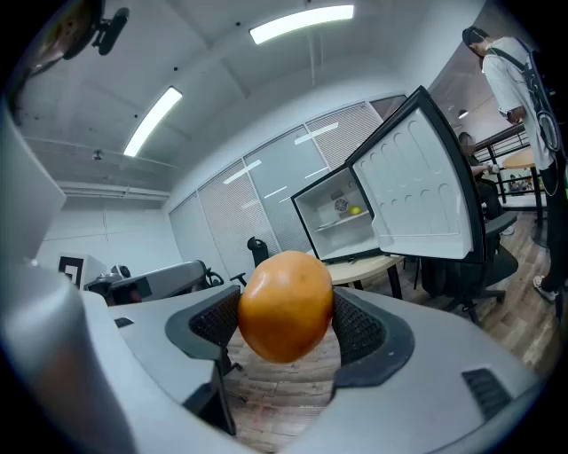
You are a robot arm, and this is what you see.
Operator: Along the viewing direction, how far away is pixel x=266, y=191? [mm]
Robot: 1930
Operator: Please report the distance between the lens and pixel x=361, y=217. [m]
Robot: 0.767
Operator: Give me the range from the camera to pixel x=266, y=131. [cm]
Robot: 185.2
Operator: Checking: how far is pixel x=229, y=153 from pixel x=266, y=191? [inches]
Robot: 38.9
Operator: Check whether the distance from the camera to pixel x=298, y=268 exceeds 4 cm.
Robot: Yes
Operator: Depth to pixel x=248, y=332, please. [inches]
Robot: 2.7
